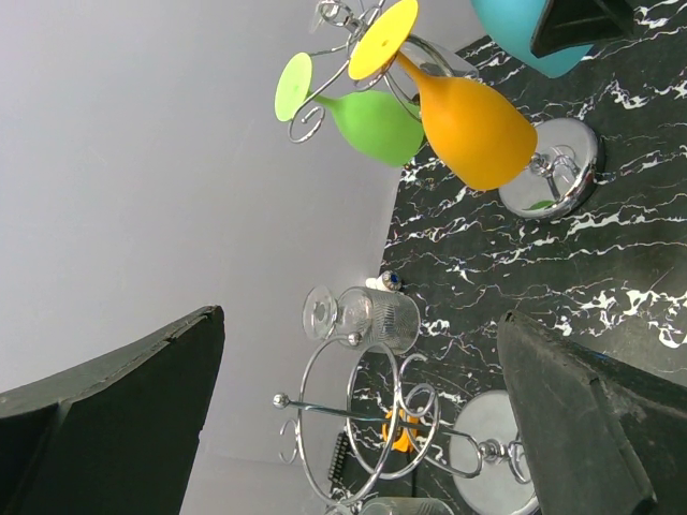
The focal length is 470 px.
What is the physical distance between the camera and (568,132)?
0.584 m

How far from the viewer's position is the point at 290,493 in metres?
0.744

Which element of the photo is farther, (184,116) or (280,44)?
(280,44)

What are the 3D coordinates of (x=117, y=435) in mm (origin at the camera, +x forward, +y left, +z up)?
(89, 42, -34)

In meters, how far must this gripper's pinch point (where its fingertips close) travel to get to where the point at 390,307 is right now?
0.339

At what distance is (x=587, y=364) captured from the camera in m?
0.093

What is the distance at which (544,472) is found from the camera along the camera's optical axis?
10.8 cm

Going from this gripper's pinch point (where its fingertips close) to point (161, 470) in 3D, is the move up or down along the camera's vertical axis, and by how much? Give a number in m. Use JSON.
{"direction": "down", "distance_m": 0.029}

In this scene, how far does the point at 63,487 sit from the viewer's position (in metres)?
0.073

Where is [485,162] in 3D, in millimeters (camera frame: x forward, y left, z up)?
(406, -127, 84)

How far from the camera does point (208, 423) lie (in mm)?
687

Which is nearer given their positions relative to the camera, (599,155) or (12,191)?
(599,155)

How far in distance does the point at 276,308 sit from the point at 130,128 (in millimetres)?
340

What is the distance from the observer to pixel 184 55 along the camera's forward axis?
711mm

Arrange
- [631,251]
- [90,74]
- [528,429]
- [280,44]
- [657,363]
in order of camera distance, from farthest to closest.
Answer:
[280,44] > [90,74] > [631,251] > [657,363] > [528,429]

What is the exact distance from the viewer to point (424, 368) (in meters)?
0.688

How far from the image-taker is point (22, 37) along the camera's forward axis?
604mm

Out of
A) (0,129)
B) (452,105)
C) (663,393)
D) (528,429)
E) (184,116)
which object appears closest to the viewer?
(663,393)

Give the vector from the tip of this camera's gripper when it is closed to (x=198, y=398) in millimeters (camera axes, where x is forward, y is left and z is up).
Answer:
(-20, 45, -20)

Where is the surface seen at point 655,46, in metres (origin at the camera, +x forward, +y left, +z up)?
(0.541, -0.379, 0.256)

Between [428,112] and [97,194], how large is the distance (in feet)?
1.547

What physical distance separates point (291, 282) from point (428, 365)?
0.857 ft

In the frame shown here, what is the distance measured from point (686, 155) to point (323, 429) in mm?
645

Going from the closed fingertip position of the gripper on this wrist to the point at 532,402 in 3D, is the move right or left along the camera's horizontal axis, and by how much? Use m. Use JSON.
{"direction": "right", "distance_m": 0.043}

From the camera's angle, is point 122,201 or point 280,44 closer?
point 122,201

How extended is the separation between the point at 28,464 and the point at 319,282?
74.0 centimetres

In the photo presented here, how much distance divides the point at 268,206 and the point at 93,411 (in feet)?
2.295
